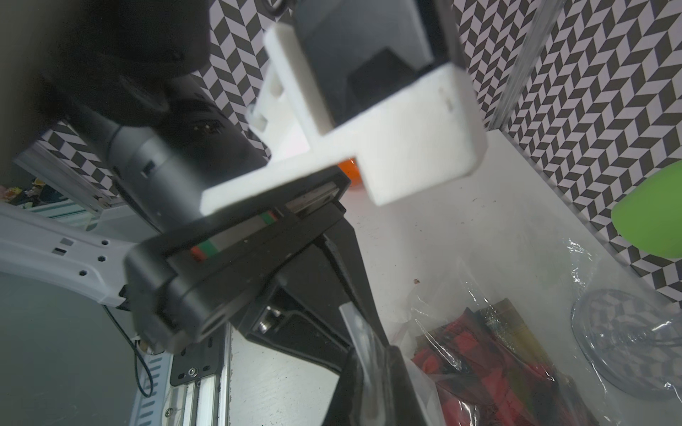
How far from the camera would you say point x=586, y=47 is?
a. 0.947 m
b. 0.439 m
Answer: b. 0.439 m
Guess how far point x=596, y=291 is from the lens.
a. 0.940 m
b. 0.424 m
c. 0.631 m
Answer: b. 0.424 m
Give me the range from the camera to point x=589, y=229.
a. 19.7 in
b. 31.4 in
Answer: a. 19.7 in
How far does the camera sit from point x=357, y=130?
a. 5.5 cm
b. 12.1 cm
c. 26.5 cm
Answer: a. 5.5 cm
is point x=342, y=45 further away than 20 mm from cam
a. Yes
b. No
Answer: a. Yes
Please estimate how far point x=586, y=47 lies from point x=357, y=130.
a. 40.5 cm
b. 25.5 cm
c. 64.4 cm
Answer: c. 64.4 cm
